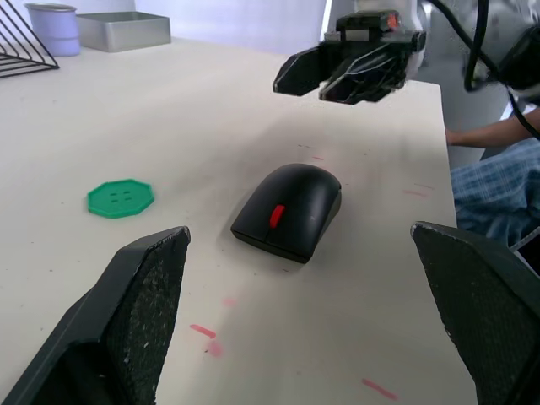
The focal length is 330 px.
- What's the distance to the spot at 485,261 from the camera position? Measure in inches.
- 2.8 in
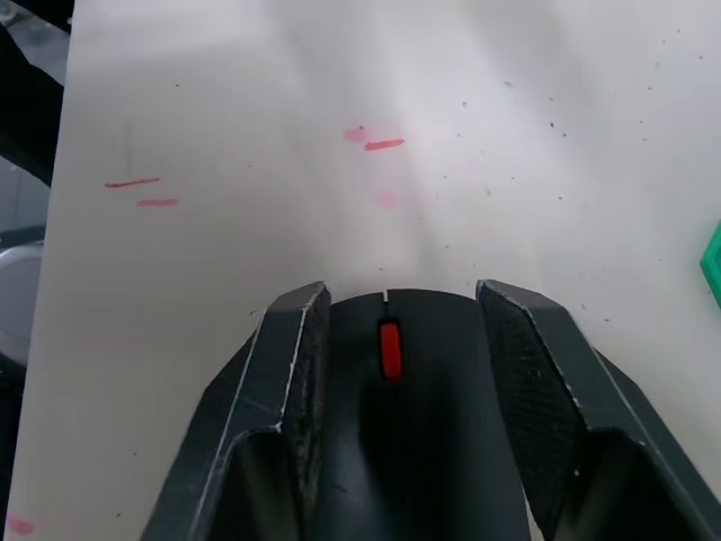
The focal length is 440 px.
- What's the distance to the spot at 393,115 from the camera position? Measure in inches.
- 6.4 in
